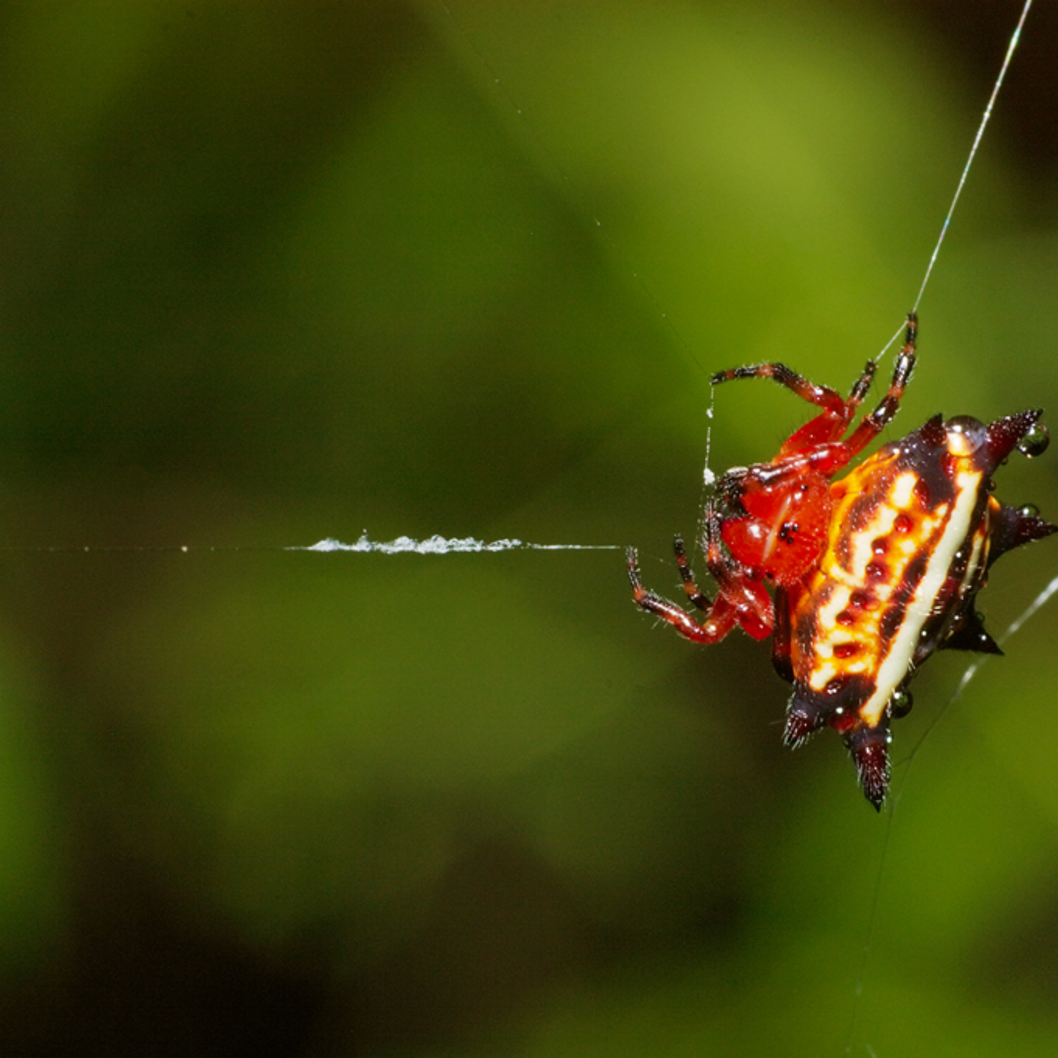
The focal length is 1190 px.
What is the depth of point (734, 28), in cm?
4.3
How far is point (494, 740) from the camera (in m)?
0.046
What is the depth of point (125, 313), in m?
0.041
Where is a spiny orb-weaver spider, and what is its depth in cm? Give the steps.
Pixel: (855, 552)
Edges: (788, 743), (917, 319)
Apparent size = sqrt((917 - 788)^2 + (743 - 319)^2) = 443 px
Actual size: about 1.2 cm
Distance = focal length * actual size / apparent size = 1190 * 1.2 / 443 = 3.2 cm
